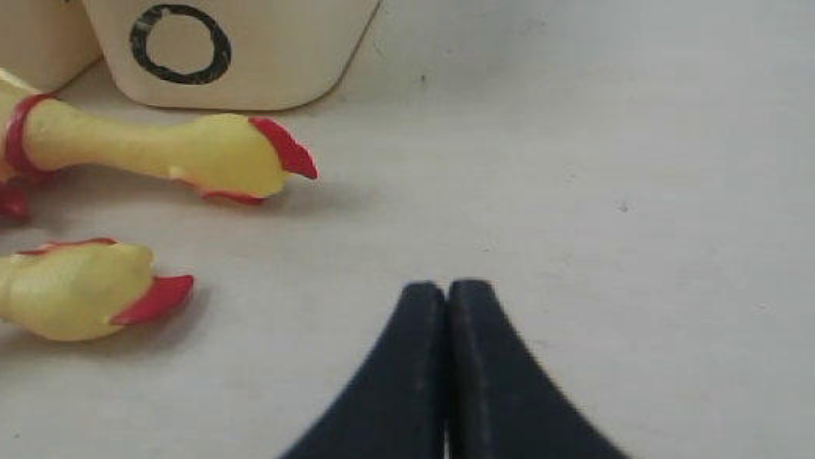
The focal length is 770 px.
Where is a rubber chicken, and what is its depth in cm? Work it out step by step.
Pixel: (84, 290)
Opposite edges: (69, 242), (69, 340)
Apparent span = 340 − 242 = 98 px
Real span ≈ 4.2 cm
Distance = focal length × real span ÷ apparent span = 770 × 4.2 ÷ 98 = 33.0 cm
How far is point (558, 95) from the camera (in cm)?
51.3
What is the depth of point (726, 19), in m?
0.595
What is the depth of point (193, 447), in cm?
30.5
